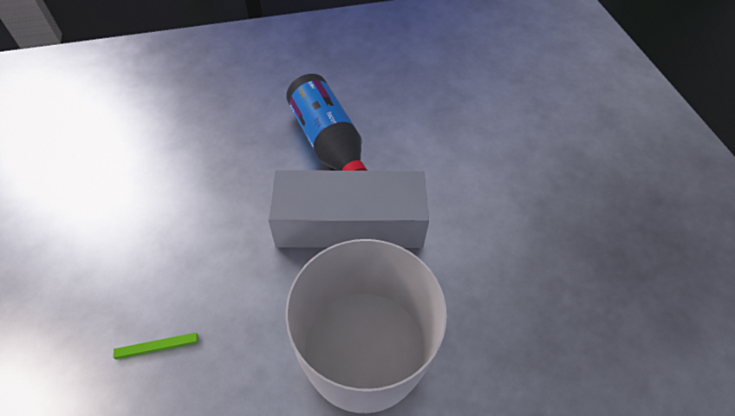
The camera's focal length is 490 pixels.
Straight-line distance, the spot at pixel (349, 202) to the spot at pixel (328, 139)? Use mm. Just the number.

100

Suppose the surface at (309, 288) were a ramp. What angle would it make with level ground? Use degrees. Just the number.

87

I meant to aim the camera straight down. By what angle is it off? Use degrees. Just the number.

34

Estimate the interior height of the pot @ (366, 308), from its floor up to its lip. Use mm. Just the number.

102

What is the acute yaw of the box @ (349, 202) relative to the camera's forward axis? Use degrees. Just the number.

88

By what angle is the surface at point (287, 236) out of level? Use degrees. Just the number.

90

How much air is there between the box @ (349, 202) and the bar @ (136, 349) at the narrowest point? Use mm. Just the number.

126

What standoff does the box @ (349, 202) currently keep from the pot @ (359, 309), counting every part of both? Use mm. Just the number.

56

